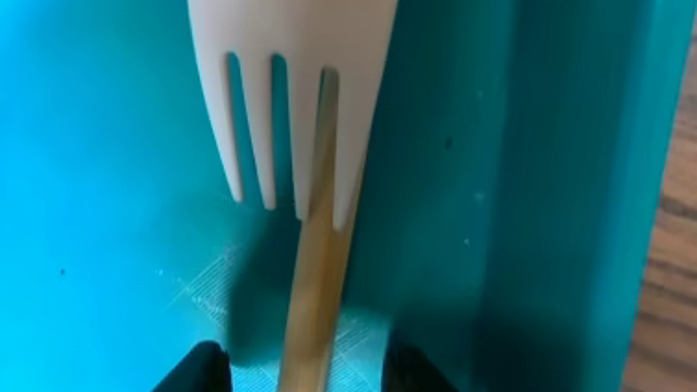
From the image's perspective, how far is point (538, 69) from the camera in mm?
81

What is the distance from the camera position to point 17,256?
0.10 metres

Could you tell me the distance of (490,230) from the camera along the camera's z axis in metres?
0.09

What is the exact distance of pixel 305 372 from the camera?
9.8cm

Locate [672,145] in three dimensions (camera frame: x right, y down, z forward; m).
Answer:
(0.044, -0.007, 0.084)

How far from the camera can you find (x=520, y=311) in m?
0.09

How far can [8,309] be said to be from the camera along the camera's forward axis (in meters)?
0.11

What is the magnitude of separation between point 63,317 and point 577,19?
0.10 meters

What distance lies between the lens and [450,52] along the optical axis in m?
0.08

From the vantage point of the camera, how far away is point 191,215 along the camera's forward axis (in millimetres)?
94

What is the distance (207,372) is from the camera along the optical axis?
85mm

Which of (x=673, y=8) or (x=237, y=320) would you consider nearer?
(x=673, y=8)

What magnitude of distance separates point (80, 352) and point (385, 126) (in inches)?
2.76

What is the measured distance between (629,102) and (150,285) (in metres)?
0.08

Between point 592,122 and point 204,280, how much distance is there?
2.48 inches

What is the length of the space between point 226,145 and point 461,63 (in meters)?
0.04

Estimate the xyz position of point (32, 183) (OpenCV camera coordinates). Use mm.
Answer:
(-53, -2, 97)

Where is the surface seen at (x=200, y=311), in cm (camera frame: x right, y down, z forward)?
(-2.5, 1.9, 10.1)
